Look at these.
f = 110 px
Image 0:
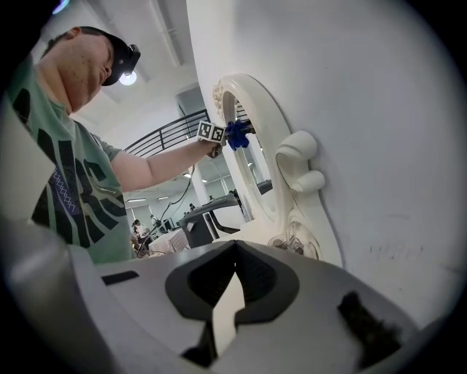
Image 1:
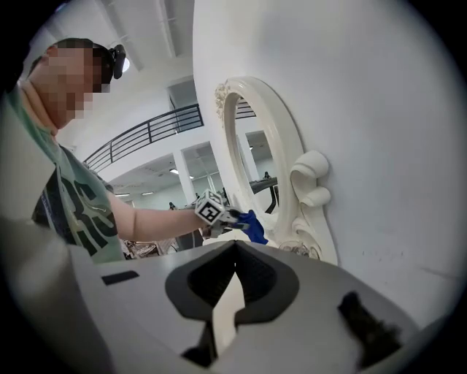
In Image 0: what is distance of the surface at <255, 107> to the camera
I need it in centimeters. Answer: 17.7
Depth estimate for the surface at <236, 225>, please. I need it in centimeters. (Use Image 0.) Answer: 117.0
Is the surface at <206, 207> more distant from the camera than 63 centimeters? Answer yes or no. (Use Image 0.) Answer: Yes.
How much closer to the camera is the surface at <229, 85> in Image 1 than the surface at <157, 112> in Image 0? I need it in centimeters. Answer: 272.8
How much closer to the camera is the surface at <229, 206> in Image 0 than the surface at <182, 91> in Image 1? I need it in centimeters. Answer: 168.3
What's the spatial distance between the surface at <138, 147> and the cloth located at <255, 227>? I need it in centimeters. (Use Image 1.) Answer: 389.8
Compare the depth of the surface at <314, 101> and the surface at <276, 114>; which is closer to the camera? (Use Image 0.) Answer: surface at <314, 101>
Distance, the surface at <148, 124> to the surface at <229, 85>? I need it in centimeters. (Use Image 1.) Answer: 385.3
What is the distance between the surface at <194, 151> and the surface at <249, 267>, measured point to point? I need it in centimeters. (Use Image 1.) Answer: 332.9
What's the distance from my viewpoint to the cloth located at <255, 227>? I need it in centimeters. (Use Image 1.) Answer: 33.9
